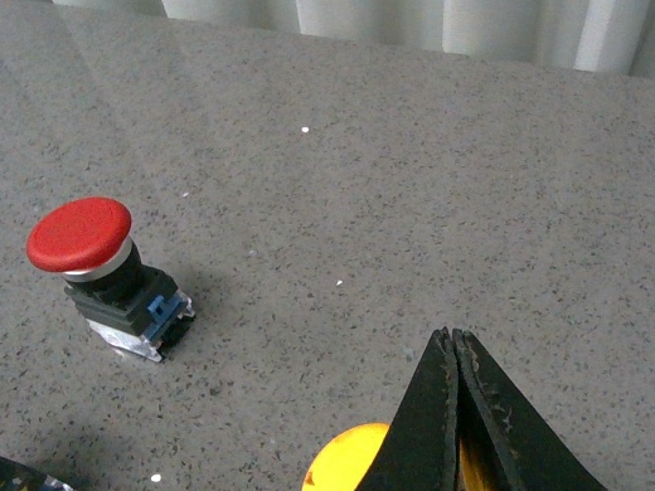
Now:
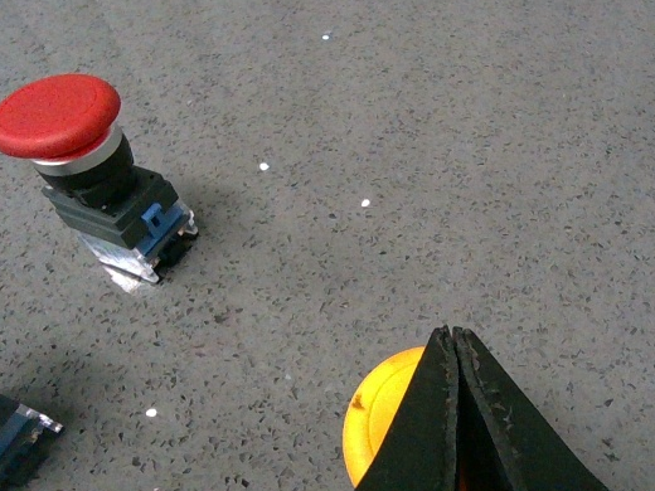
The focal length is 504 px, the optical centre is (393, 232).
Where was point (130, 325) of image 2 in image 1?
[137, 400]
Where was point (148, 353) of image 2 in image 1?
[152, 425]
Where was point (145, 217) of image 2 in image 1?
[150, 308]
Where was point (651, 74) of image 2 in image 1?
[588, 154]
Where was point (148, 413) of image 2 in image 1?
[153, 478]
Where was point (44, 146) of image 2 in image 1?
[72, 262]
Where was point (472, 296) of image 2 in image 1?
hidden
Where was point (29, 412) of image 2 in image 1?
[54, 482]
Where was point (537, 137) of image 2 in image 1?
[487, 216]
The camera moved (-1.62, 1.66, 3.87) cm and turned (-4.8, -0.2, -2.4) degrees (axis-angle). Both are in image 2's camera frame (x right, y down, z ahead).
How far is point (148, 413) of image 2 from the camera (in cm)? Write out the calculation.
Match in image 1: (153, 478)
Lens distortion: small
With the camera's turn undone = (153, 478) rotated by (4.8, 0.2, 2.4) degrees = (155, 418)
Disparity in x = 155 - 148 = 7 px, too small to triangulate
Depth ≈ 17.6 cm
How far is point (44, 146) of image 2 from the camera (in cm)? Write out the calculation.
Match in image 1: (72, 262)
Lens distortion: small
With the camera's turn undone = (72, 262) rotated by (4.8, 0.2, 2.4) degrees = (74, 206)
Disparity in y = 206 - 146 = 60 px
Pixels from centre = 206 - 232 = -26 px
Depth = (focal length × move down - pixels from centre × move ahead) / disparity = (504 × 1.66 - (-26) × 3.87) / 60 = (836.64 - (-100.62)) / 60 = 937.26 / 60 = 15.6 cm
